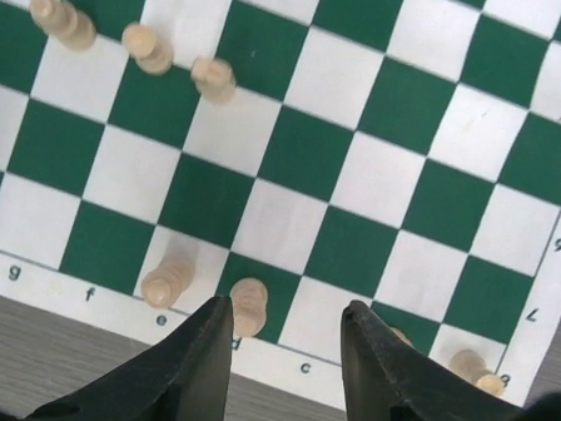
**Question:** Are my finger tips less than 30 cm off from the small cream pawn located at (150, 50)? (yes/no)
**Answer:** Yes.

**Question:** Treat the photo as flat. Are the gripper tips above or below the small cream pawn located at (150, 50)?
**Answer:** Below.

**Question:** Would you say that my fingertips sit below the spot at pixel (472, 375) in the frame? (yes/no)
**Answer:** No.

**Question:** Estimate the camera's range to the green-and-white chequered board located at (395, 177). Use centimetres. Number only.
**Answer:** 26.1

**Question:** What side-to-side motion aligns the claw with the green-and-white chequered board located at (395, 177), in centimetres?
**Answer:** right by 5.2

